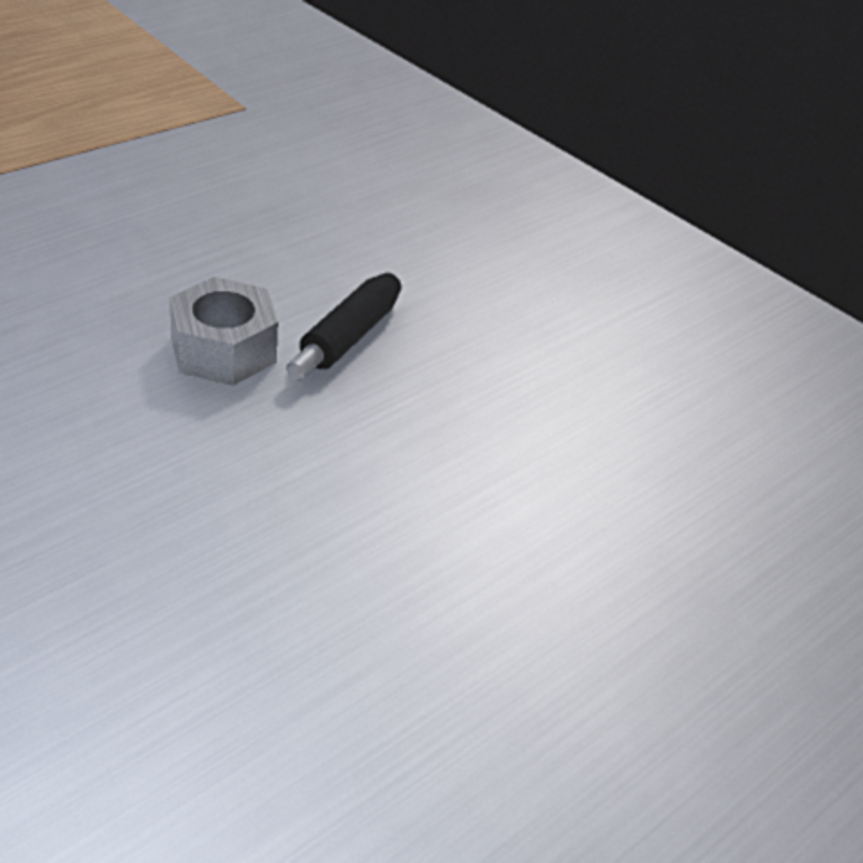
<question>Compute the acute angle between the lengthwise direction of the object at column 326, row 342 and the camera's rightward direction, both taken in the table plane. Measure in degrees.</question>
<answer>~61°.</answer>
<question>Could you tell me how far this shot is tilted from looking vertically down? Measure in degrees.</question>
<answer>~49°.</answer>
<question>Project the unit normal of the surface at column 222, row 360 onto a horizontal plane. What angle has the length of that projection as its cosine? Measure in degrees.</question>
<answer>~0°.</answer>
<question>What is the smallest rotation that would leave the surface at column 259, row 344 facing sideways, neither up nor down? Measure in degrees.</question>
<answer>~1°.</answer>
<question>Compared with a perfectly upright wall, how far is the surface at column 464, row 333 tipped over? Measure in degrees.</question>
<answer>~90°.</answer>
